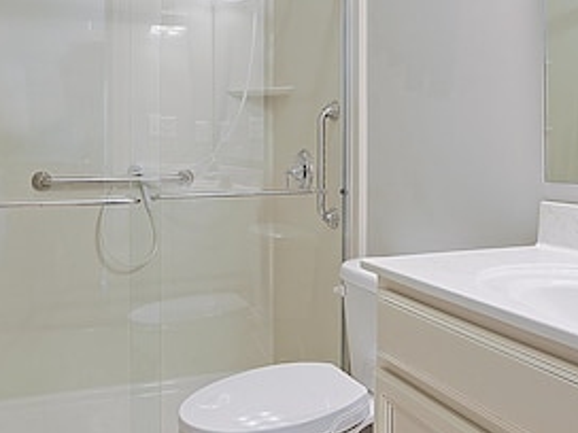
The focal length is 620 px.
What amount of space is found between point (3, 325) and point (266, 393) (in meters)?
1.26

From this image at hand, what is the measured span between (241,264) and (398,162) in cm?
91

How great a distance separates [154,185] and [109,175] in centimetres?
17

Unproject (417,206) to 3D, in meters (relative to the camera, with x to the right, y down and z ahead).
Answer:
(0.38, -0.04, 1.88)

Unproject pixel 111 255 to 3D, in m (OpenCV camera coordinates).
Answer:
(-0.69, 0.14, 2.41)

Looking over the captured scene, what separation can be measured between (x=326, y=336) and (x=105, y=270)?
89 cm

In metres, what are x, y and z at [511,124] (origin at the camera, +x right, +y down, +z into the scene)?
(0.53, -0.23, 1.50)

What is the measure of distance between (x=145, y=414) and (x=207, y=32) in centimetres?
143

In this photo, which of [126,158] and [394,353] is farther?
[126,158]

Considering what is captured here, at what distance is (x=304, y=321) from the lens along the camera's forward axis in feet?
8.14

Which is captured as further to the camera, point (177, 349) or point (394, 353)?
point (177, 349)

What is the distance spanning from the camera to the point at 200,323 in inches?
99.9

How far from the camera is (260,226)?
2533 mm

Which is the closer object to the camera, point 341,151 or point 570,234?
point 570,234

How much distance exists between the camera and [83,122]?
2211 mm

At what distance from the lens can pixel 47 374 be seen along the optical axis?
246 centimetres

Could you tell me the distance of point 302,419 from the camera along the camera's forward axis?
1.52m

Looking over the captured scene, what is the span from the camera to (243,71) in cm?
238

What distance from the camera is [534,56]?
1.43 m

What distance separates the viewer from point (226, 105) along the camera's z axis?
93.1 inches

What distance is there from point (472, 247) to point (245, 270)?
1.17 meters
